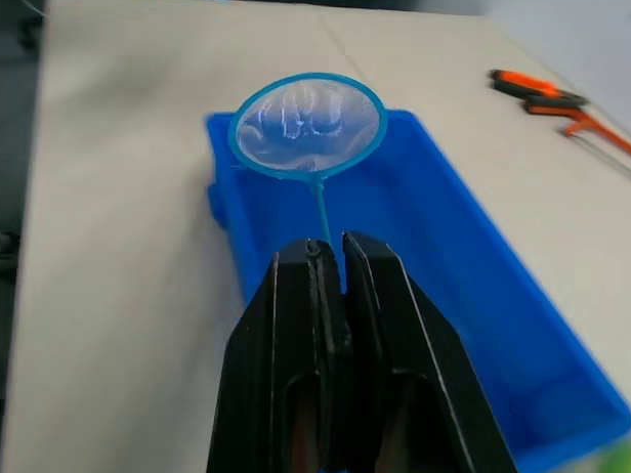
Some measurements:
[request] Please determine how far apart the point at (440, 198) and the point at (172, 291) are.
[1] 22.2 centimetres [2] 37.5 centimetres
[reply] 1
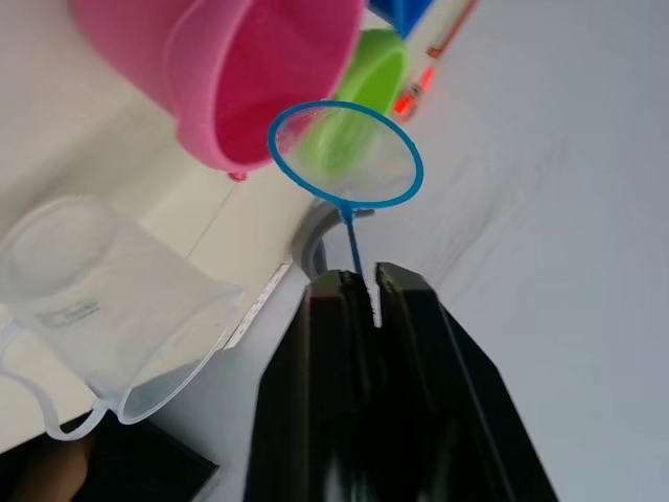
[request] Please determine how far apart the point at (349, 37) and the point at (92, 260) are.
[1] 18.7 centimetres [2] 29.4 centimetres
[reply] 1
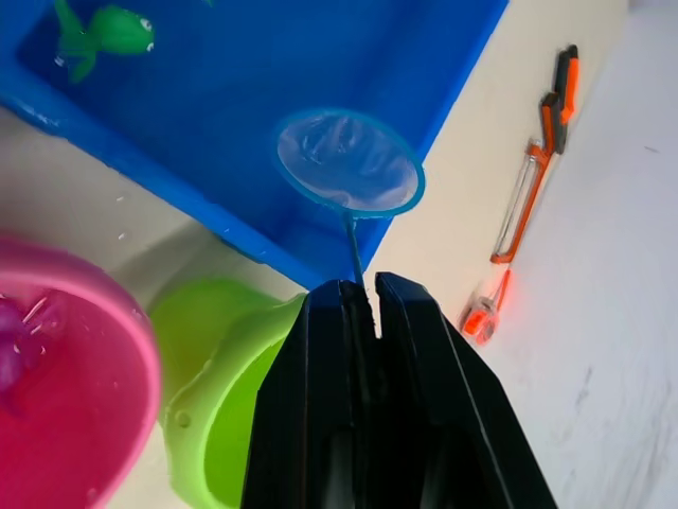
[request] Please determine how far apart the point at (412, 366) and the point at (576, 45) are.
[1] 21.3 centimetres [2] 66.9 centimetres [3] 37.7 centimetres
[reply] 2
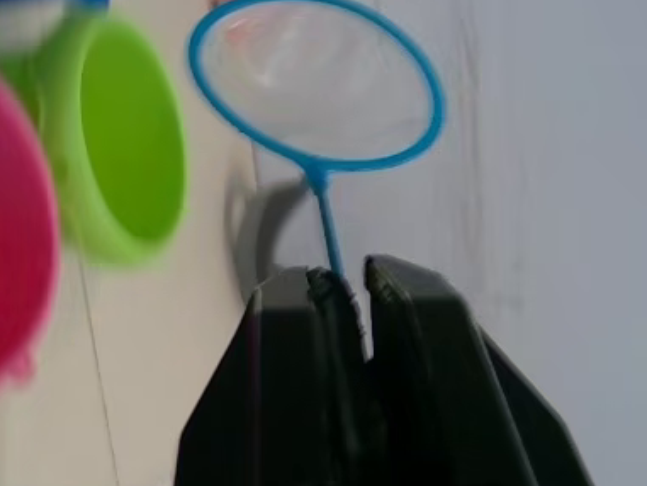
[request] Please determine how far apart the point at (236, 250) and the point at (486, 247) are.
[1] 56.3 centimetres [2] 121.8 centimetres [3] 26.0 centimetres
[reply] 3
